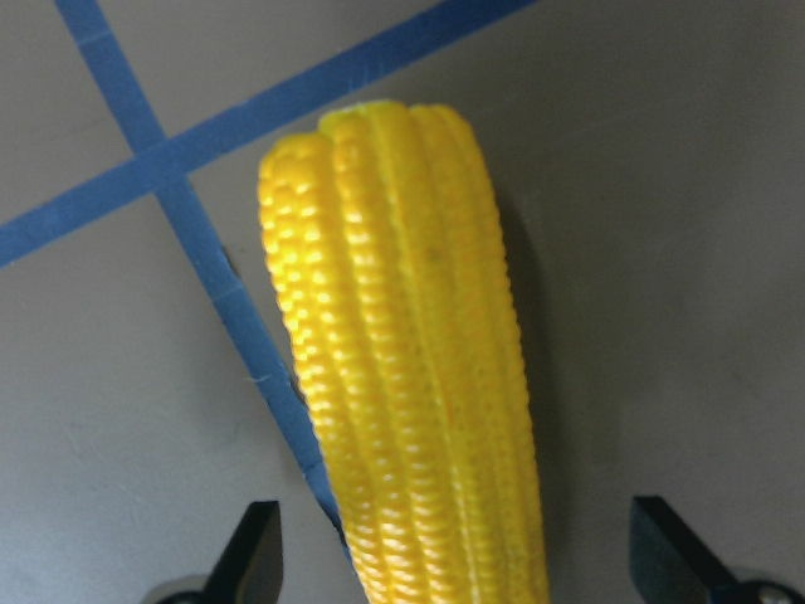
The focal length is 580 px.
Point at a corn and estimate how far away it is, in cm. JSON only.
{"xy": [384, 242], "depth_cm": 10.9}
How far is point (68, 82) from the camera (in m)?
0.147
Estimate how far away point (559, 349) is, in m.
0.159
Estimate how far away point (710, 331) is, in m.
0.158
